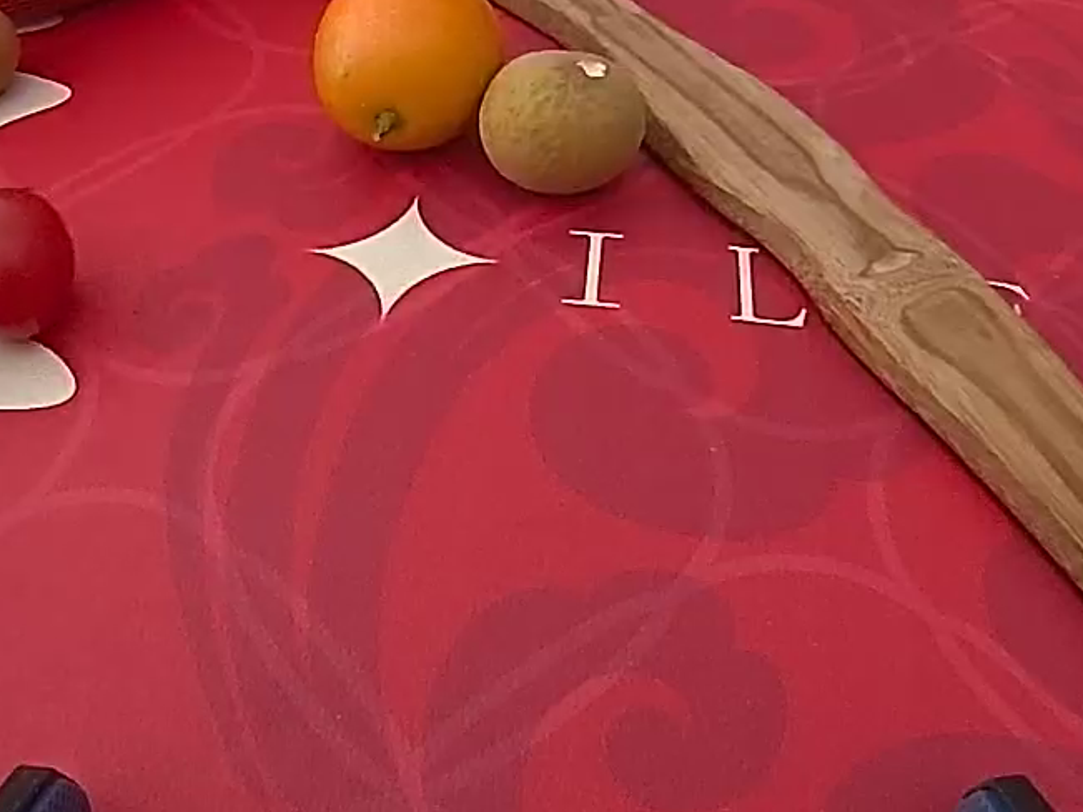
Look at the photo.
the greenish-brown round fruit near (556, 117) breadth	1.1 inches
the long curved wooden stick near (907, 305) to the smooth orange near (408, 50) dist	3.6 inches
